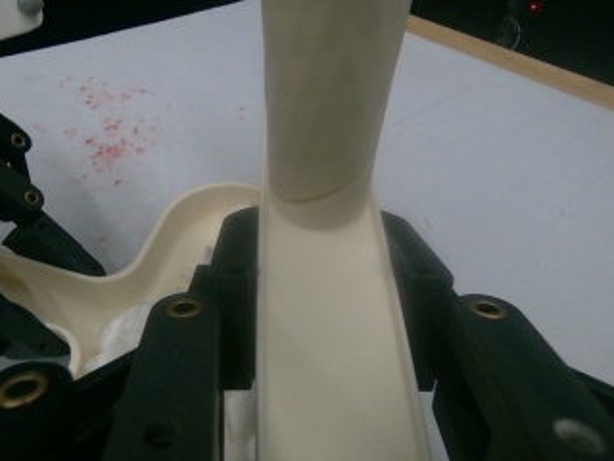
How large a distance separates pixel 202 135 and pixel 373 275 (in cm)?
21.9

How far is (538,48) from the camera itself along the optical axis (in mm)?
1693

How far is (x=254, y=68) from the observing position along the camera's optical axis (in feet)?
1.147

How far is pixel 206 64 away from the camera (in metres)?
0.348

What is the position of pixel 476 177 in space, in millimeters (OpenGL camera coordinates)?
(105, 33, -267)

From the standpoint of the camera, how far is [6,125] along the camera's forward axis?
0.146 m

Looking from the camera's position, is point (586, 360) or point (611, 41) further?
point (611, 41)

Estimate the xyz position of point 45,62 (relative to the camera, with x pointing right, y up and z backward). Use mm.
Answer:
(-220, 141, -333)

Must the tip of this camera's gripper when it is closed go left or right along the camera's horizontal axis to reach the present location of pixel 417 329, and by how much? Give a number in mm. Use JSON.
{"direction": "right", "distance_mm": 20}

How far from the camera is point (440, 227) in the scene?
0.232 meters

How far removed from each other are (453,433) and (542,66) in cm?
47.5

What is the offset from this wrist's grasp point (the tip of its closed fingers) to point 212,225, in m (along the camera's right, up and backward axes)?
(-0.048, 0.009, -0.094)

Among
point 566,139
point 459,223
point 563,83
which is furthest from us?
point 563,83

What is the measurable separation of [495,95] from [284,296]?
332mm

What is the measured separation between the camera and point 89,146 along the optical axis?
258mm

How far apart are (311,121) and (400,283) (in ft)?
0.119

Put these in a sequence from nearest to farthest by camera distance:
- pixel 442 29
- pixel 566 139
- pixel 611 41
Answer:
1. pixel 566 139
2. pixel 442 29
3. pixel 611 41

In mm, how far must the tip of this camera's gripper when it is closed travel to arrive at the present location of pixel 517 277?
143

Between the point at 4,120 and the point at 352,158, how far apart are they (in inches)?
5.35

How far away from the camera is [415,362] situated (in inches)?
3.19

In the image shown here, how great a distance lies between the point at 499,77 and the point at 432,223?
212 mm

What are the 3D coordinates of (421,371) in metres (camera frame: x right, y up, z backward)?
(0.021, -0.027, -0.080)

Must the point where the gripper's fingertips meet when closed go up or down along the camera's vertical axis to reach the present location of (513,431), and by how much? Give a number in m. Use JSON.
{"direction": "down", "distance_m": 0.018}

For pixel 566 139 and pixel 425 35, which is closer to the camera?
pixel 566 139

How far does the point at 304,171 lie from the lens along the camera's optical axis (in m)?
0.090

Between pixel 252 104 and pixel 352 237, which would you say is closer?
pixel 352 237

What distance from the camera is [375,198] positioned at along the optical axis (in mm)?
102
